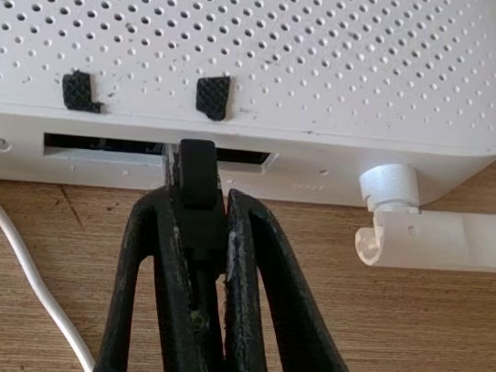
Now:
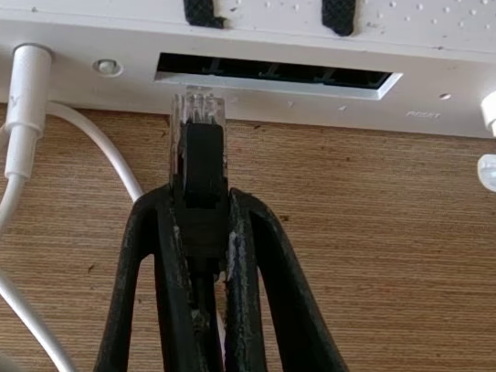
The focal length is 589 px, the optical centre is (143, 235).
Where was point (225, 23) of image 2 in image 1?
[102, 108]
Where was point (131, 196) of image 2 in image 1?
[21, 264]
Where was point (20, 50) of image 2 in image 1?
out of view
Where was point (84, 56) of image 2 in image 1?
out of view
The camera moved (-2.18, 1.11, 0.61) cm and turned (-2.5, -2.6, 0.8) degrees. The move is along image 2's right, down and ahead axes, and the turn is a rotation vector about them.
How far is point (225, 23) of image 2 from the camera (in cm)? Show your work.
In image 1: (102, 108)
Lens distortion: small
With the camera's turn undone = (102, 108) rotated by (2.5, 2.6, -0.8) degrees = (127, 82)
Shift in x = 127 - 225 = -98 px
Pixels from centre = 127 - 143 = -16 px
Depth = (focal length × move right - pixels from centre × move ahead) / shift = (589 × (-2.18) - (-16) × 0.61) / (-98) = (-1284.02 - (-9.76)) / (-98) = -1274.26 / (-98) = 13.0 cm
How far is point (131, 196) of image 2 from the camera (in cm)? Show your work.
In image 1: (21, 264)
Lens distortion: small
With the camera's turn undone = (21, 264) rotated by (2.5, 2.6, -0.8) degrees = (49, 240)
Shift in x = 49 - 131 = -82 px
Pixels from centre = 49 - 143 = -94 px
Depth = (focal length × move right - pixels from centre × move ahead) / shift = (589 × (-2.18) - (-94) × 0.61) / (-82) = (-1284.02 - (-57.34)) / (-82) = -1226.68 / (-82) = 15.0 cm
